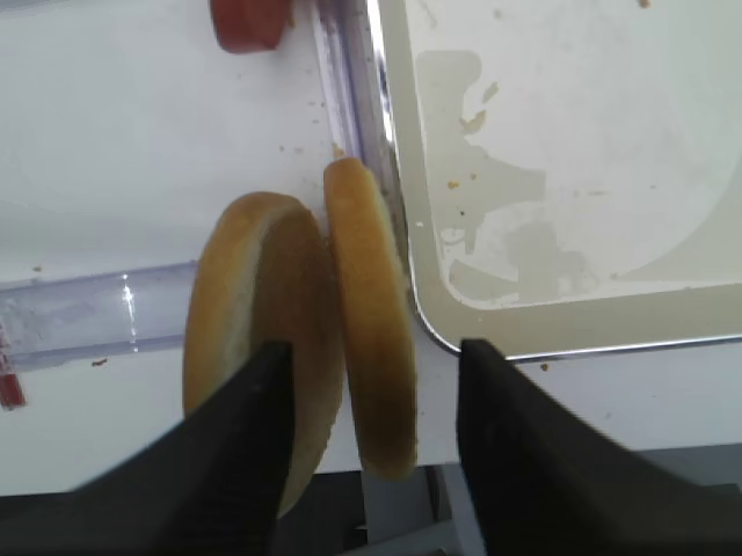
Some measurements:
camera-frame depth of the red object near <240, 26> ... 0.156 m
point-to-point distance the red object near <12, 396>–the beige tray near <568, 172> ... 0.251 m
